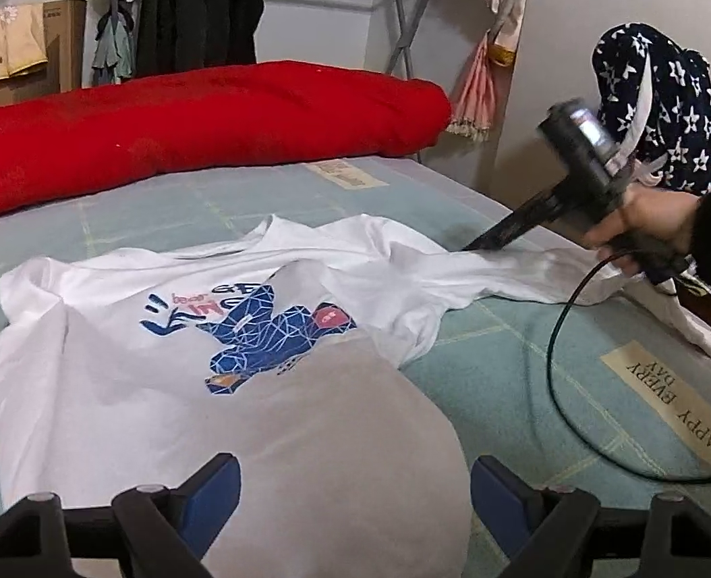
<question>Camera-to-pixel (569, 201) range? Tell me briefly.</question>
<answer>The photo places pixel (569, 201) at a depth of 39.0 centimeters.</answer>
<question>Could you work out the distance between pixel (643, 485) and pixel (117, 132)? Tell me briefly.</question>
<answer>The Euclidean distance from pixel (643, 485) to pixel (117, 132) measures 71.1 centimeters.</answer>
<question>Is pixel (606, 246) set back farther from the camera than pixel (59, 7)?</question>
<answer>no</answer>
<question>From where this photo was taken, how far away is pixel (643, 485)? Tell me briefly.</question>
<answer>Pixel (643, 485) lies at roughly 27.4 centimeters from the camera.</answer>
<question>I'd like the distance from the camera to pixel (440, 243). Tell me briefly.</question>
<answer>Along the camera's viewing axis, pixel (440, 243) is 57.4 centimeters out.</answer>
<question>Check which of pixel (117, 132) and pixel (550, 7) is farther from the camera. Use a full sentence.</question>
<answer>Of the two, pixel (117, 132) and pixel (550, 7), the farther is pixel (550, 7).</answer>
